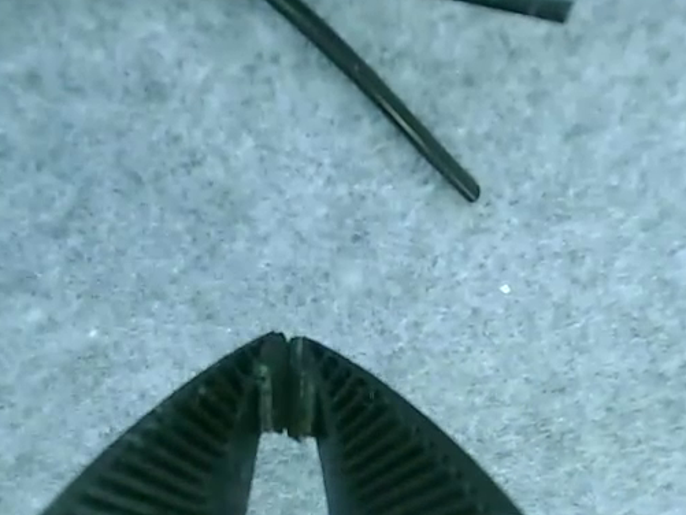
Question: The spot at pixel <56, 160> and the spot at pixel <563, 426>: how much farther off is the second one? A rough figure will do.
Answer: 40 mm.

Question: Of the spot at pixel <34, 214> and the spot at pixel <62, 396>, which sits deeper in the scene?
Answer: The spot at pixel <62, 396>.

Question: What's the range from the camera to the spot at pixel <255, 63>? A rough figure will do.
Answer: 124 mm.

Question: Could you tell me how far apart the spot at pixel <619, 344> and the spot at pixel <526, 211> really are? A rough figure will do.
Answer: 47 mm.

